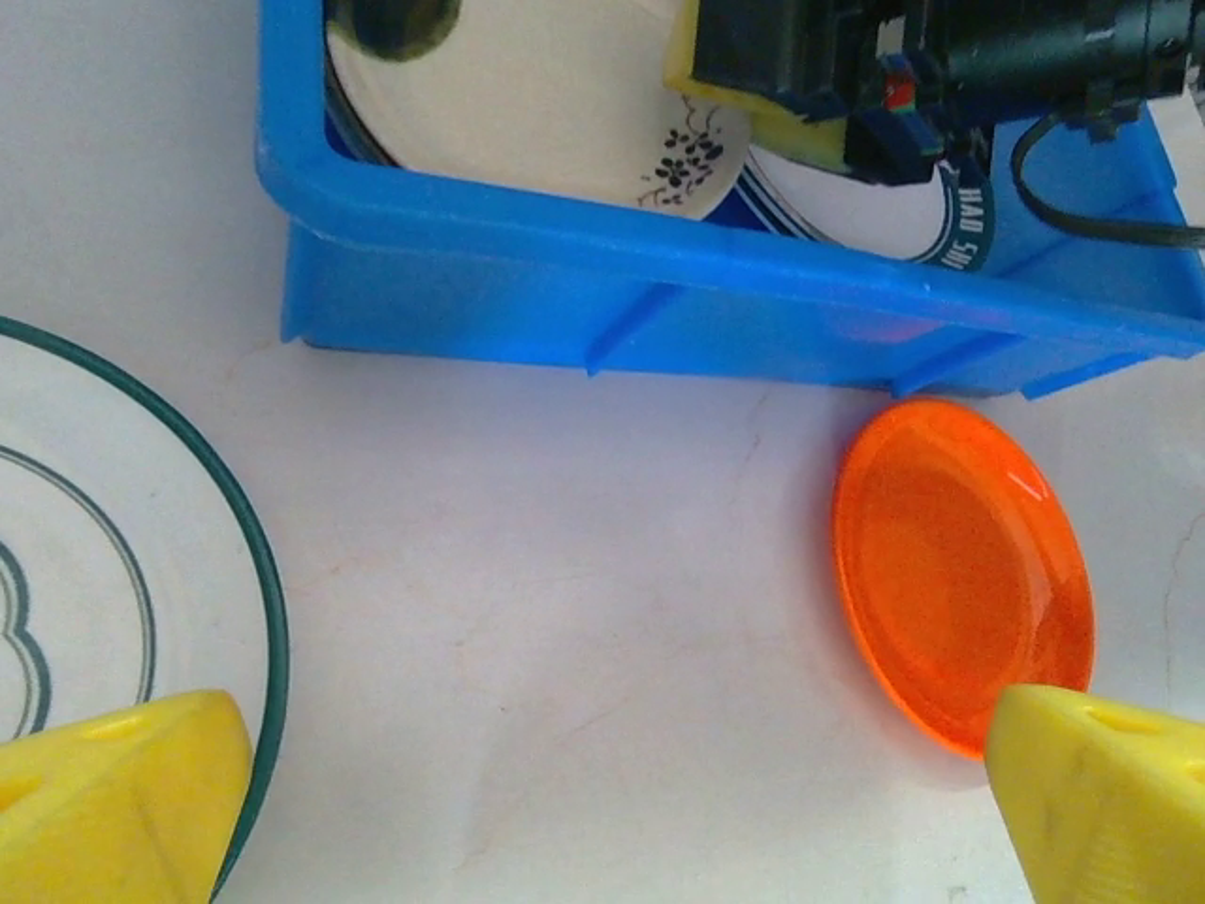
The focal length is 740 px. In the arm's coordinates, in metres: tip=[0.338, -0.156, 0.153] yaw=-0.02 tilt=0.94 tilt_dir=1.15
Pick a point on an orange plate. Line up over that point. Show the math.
Orange plate: at (961, 565)
Going straight down, the gripper lands at: (391, 741)
Gap right in the picture ≈ 0.238 m
Gap up in the picture ≈ 0.072 m
Picture right, in the arm's axes = (cos(yaw), sin(yaw)) = (cos(-0.02), sin(-0.02)) = (1.000, -0.020)
Picture up, in the arm's axes = (-sin(yaw), cos(yaw)) = (0.020, 1.000)
Move = gap right × picture right + gap up × picture up = 0.238 × (1.000, -0.020) + 0.072 × (0.020, 1.000) = (0.239, 0.067) m
Goal = tip + move = (0.338, -0.156) + (0.239, 0.067) = (0.577, -0.089) m
Distance to move = √(0.239² + 0.067²) = 0.248 m
Lined up to begin with (within 0.02 m)? 0.248 ≥ 0.02, so no
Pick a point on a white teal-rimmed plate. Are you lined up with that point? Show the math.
White teal-rimmed plate: at (113, 565)
Going straight down, the gripper lands at: (391, 741)
Gap right in the picture ≈ -0.074 m
Gap up in the picture ≈ 0.040 m
Picture right, in the arm's axes = (cos(yaw), sin(yaw)) = (cos(-0.02), sin(-0.02)) = (1.000, -0.020)
Picture up, in the arm's axes = (-sin(yaw), cos(yaw)) = (0.020, 1.000)
Move = gap right × picture right + gap up × picture up = -0.074 × (1.000, -0.020) + 0.040 × (0.020, 1.000) = (-0.073, 0.041) m
Goal = tip + move = (0.338, -0.156) + (-0.073, 0.041) = (0.265, -0.115) m
Distance to move = √((-0.073)² + 0.041²) = 0.084 m
Lined up (within 0.02 m)? 0.084 ≥ 0.02, so no
